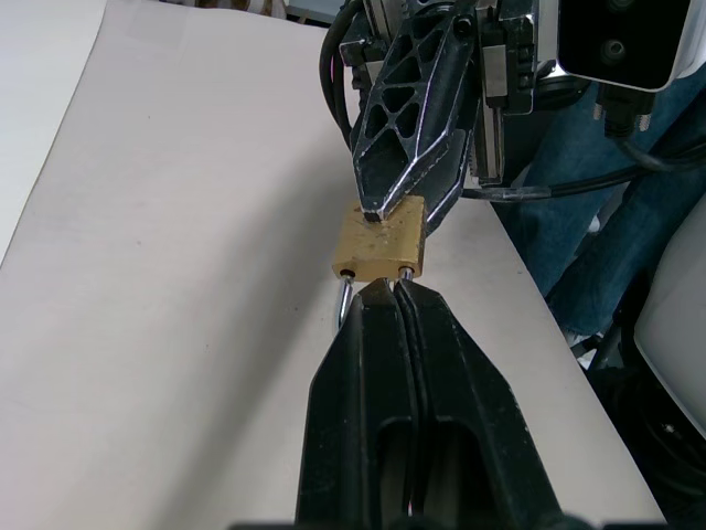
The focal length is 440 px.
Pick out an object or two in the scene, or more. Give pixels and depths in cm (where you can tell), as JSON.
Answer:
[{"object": "shackle", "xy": [343, 305]}, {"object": "brass padlock", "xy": [380, 242], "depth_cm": 11.1}]

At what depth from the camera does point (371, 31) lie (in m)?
0.154

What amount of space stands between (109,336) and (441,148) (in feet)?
0.795

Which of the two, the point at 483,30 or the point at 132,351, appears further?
the point at 132,351

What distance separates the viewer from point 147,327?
276 mm

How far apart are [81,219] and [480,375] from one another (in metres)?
0.343

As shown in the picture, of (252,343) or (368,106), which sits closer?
(368,106)

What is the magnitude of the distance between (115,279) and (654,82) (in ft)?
1.017

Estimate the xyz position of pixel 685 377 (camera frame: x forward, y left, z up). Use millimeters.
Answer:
(253, -196, -65)

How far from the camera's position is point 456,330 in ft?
0.243

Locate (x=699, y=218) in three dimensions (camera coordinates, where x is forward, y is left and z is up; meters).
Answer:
(0.250, -0.203, 0.029)

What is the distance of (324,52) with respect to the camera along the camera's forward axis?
0.589 ft

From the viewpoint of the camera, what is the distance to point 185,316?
0.937 ft

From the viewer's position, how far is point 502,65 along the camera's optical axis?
137 millimetres

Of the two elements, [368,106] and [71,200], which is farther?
[71,200]

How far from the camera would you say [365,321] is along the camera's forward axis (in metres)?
0.076

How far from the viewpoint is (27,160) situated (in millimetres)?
352

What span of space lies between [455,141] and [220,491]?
0.208 meters
